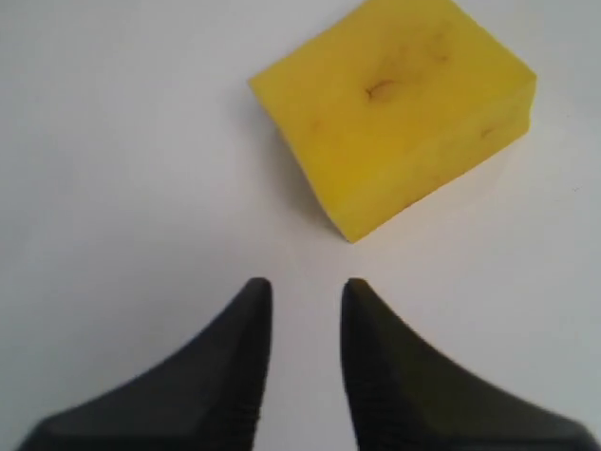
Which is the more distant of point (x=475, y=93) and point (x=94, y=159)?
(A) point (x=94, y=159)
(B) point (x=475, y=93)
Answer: A
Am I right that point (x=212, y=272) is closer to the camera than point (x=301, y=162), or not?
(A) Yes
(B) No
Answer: B
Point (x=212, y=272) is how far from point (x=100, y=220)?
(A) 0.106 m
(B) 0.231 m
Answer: A
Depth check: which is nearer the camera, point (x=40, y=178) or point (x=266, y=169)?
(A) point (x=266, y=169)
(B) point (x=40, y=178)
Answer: A
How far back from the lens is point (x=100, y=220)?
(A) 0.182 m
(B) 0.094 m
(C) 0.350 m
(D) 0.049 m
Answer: C
